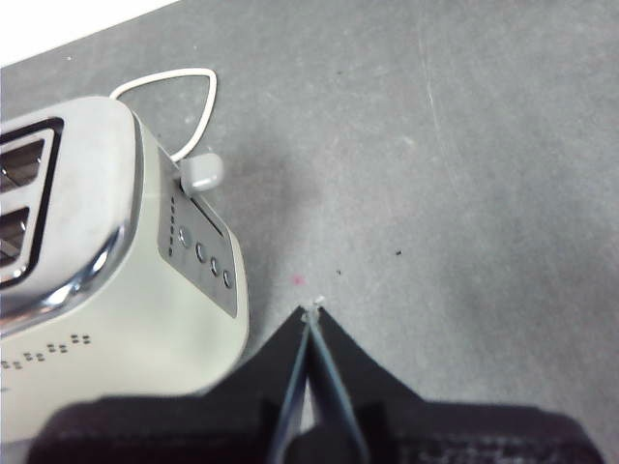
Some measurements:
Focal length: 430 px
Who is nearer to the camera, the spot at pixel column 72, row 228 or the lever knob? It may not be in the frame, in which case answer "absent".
The spot at pixel column 72, row 228 is the nearer one.
